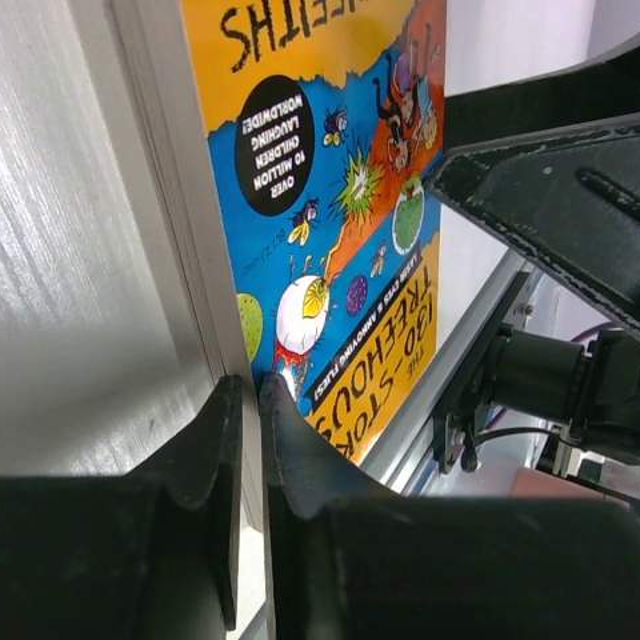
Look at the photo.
Laterally, the book lies away from the gripper tips by 1 cm to the right.
The picture puts the book at a depth of 13 cm.
